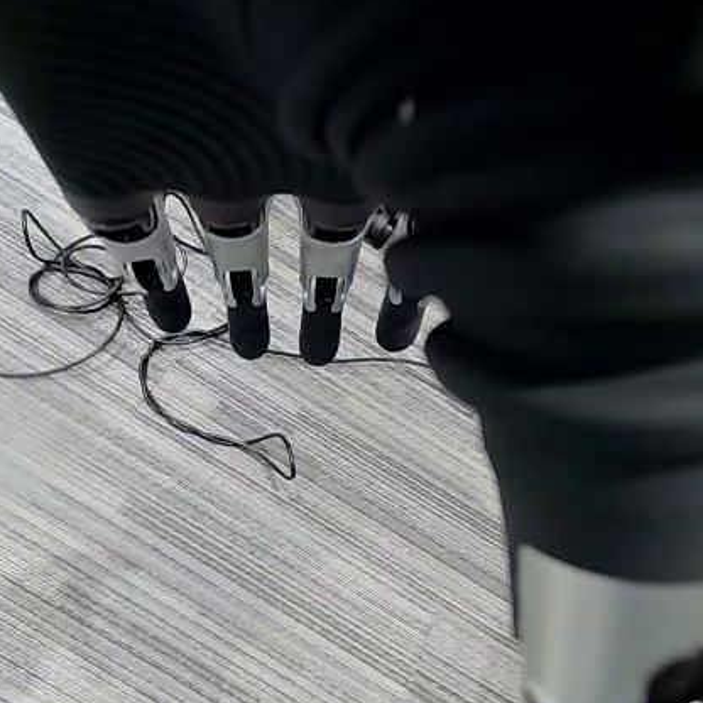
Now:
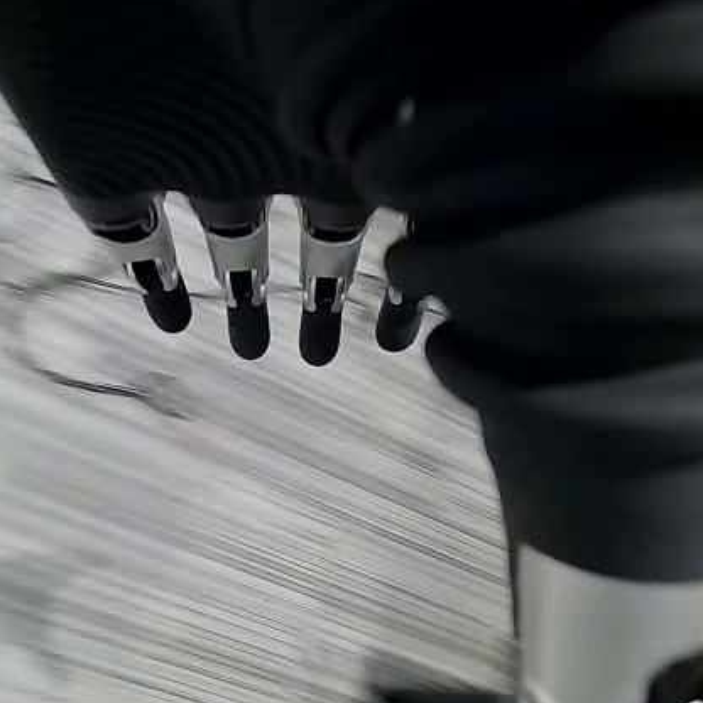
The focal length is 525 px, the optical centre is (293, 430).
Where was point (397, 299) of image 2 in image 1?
on the gripper
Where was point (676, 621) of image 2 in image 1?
on the gripper
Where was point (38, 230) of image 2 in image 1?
hidden
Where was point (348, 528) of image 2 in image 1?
[448, 617]
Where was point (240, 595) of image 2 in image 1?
[330, 672]
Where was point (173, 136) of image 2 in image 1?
on the gripper
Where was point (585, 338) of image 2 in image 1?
on the gripper
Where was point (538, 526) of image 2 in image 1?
on the gripper
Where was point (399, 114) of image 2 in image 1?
on the gripper
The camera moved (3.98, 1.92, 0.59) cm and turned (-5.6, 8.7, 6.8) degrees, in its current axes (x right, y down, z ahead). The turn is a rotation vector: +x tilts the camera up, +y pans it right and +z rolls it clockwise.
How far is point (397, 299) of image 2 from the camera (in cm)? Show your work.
Match in image 1: it moves with the camera, so can't triangulate
Estimated depth ≈ 14.9 cm
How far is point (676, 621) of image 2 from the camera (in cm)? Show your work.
Match in image 1: it moves with the camera, so can't triangulate
Estimated depth ≈ 7.4 cm
